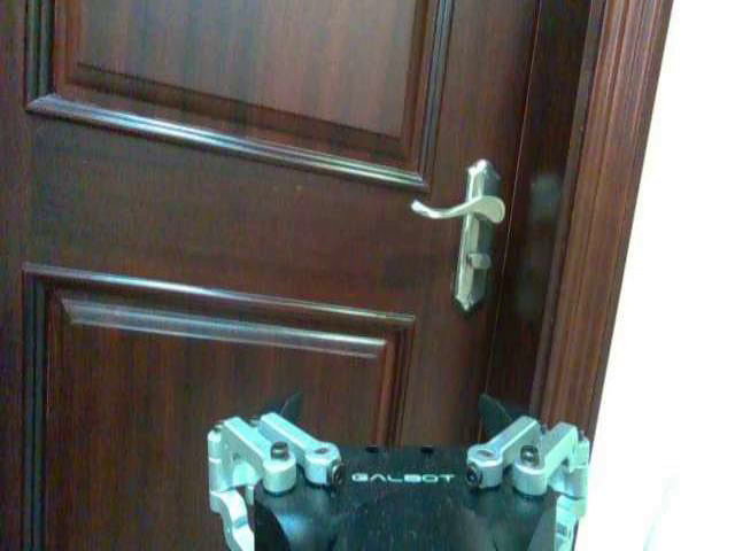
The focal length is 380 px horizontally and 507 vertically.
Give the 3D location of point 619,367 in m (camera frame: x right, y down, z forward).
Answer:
(0.276, 0.073, 0.416)

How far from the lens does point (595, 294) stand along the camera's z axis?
0.390m

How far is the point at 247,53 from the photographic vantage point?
1.337 feet

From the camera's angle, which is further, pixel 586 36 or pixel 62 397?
pixel 62 397

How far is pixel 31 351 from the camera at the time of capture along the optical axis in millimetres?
407

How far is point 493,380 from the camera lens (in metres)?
0.489

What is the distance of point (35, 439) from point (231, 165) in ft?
1.045

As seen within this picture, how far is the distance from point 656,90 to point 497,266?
210 mm

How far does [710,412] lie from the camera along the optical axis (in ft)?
1.453

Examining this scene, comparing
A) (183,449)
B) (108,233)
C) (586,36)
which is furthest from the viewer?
(183,449)

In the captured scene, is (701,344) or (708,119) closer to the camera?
(708,119)

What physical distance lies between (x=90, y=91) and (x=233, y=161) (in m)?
0.149

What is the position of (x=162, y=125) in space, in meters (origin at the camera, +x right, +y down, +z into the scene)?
(-0.226, -0.125, 0.402)

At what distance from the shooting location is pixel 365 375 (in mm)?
473

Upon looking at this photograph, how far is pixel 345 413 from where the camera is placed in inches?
18.66

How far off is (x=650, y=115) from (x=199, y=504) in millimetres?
598

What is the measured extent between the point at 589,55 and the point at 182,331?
489 millimetres

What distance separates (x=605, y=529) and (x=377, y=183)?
409mm

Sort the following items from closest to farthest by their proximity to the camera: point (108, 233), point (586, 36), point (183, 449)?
point (586, 36) → point (108, 233) → point (183, 449)

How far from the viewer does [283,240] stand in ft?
1.432

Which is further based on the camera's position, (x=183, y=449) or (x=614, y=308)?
(x=183, y=449)

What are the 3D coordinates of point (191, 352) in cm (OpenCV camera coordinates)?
(-21.0, 6.3, 43.4)

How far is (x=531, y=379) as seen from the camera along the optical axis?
0.422 metres
